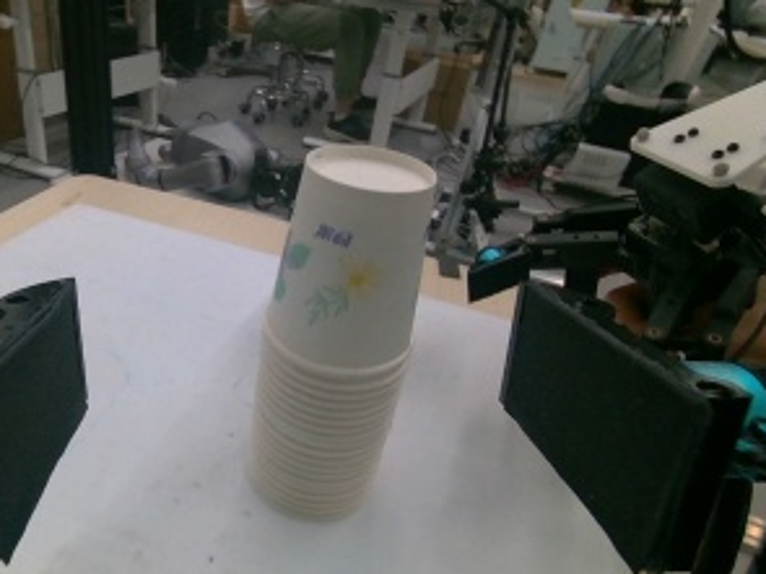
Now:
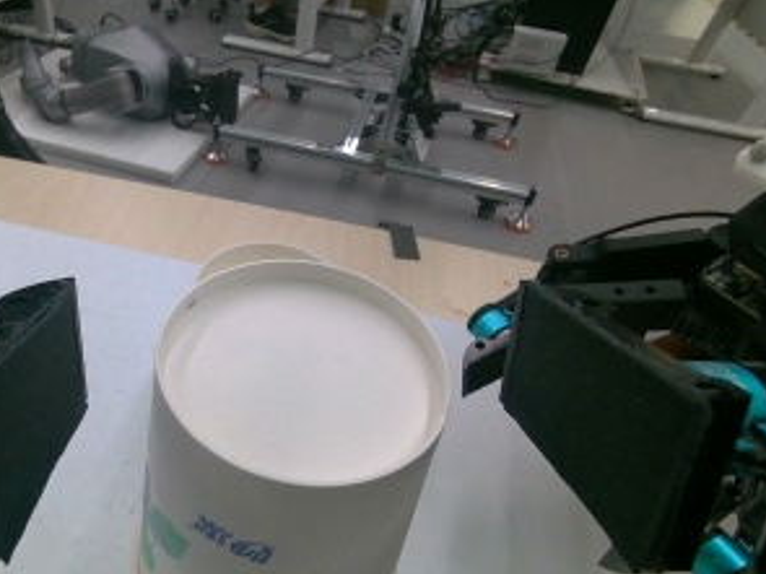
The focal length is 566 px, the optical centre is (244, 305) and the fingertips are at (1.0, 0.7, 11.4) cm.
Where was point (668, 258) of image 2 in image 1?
[610, 219]
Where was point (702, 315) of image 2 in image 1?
[628, 250]
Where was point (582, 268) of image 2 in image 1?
[556, 228]
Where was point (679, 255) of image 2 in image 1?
[617, 217]
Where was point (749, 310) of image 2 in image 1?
[653, 241]
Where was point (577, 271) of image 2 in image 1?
[553, 230]
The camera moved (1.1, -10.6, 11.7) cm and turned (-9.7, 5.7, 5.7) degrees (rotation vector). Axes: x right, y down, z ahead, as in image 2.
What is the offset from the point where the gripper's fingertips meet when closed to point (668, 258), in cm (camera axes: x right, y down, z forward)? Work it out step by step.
In image 1: (610, 219)
Lens distortion: small
Without the rotation = (610, 219) rotated by (9.7, -5.7, -5.7) degrees = (534, 92)
Shift in y = 92 − 258 = -166 px
Pixels from centre = 92 − 305 = -213 px
Depth = (focal length × move down − pixels from centre × move ahead) / shift = (566 × (-10.6) − (-213) × 11.7) / (-166) = (-5999.6 − (-2492.1)) / (-166) = -3507.5 / (-166) = 21.1 cm
Right of the camera ≈ 16.0 cm
Down from the camera ≈ -1.8 cm
From the fingertips = (right, down, depth) − fingertips = (16.0, -1.8, 21.1) − (1.0, 0.7, 11.4) = (15.0, -2.5, 9.7) cm
Is that point where the fingertips would close? no
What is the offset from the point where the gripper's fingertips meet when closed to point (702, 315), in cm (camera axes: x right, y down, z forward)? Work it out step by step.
In image 1: (628, 250)
Lens distortion: small
Without the rotation = (628, 250) rotated by (9.7, -5.7, -5.7) degrees = (551, 122)
Shift in y = 122 − 315 = -193 px
Pixels from centre = 122 − 305 = -183 px
Depth = (focal length × move down − pixels from centre × move ahead) / shift = (566 × (-10.6) − (-183) × 11.7) / (-193) = (-5999.6 − (-2141.1)) / (-193) = -3858.5 / (-193) = 20.0 cm
Right of the camera ≈ 16.4 cm
Down from the camera ≈ 0.4 cm
From the fingertips = (right, down, depth) − fingertips = (16.4, 0.4, 20.0) − (1.0, 0.7, 11.4) = (15.4, -0.3, 8.6) cm
Is that point where the fingertips would close? no
